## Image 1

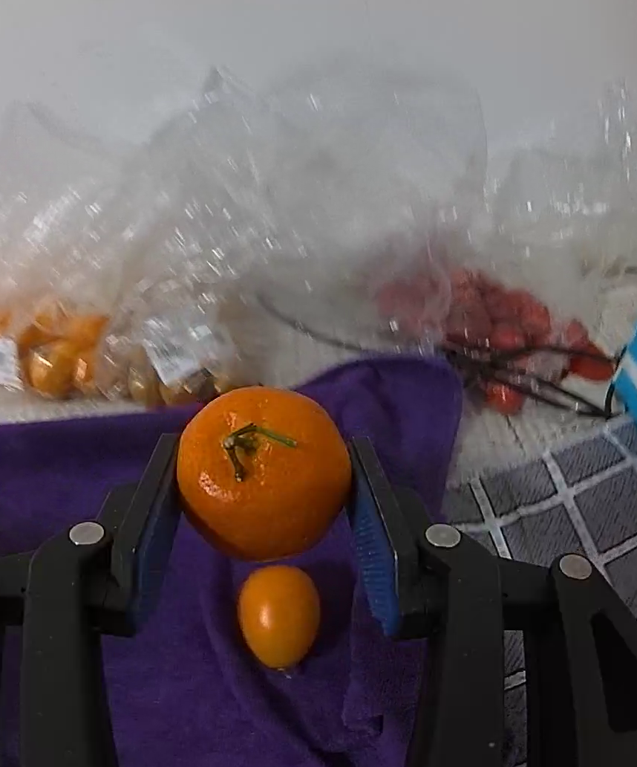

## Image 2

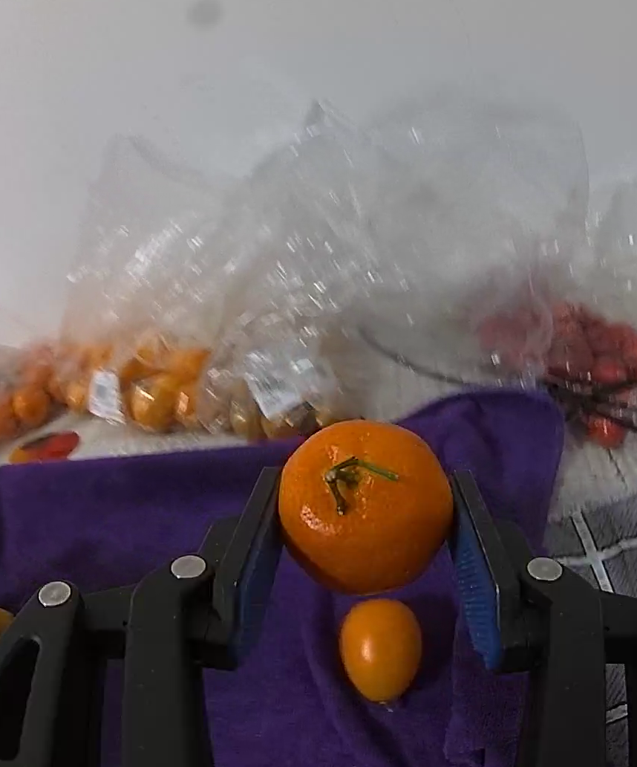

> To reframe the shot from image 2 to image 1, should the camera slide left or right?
Right
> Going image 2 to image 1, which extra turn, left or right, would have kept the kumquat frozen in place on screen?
Left
